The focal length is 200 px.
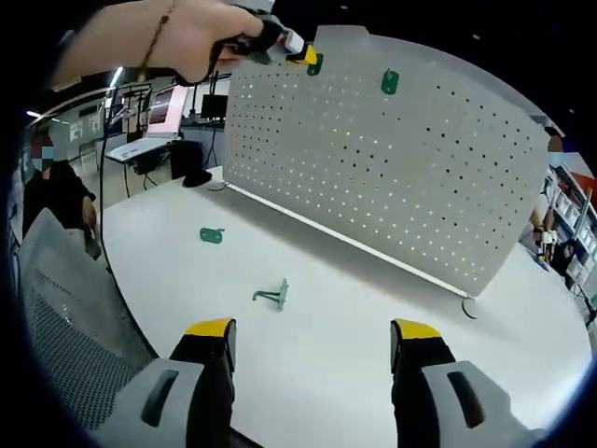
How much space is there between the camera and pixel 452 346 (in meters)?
0.206

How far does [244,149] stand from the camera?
1.456 feet

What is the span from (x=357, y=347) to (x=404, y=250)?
20.8 cm

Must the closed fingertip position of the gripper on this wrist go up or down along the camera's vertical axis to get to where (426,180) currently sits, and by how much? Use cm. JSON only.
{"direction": "up", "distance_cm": 13.4}

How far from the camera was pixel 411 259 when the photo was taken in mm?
341

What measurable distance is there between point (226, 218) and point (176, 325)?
0.839ft

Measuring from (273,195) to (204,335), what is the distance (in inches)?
15.72

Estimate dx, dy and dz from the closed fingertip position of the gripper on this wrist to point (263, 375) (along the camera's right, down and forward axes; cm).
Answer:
(-6.1, 9.9, 3.5)

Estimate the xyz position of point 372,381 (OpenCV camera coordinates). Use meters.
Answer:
(0.072, 0.176, 0.170)

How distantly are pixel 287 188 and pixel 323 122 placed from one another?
0.163 meters

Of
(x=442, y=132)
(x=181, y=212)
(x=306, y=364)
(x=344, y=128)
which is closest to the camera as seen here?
(x=306, y=364)

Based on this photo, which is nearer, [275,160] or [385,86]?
[385,86]

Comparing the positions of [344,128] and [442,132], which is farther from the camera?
[344,128]

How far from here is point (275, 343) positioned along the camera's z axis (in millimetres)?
199

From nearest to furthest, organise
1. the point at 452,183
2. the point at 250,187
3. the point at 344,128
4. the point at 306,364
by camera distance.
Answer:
the point at 306,364
the point at 452,183
the point at 344,128
the point at 250,187

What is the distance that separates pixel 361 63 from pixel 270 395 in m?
0.475

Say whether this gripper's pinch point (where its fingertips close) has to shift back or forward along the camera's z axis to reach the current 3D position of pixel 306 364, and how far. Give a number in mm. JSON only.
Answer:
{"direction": "forward", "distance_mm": 55}

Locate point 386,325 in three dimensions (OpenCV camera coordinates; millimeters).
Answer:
(108, 136, 242)

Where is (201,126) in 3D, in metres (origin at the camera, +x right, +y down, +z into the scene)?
(-1.472, -1.398, 2.123)

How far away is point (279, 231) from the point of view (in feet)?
1.274

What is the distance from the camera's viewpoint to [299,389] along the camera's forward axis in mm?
155

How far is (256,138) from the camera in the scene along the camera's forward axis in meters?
0.411

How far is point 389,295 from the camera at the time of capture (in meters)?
0.293

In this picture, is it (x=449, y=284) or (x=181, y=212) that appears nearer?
(x=449, y=284)

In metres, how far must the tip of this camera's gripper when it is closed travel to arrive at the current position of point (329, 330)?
0.124

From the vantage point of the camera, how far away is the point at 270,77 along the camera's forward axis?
326 millimetres

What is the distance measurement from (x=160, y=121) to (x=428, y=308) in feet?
3.510
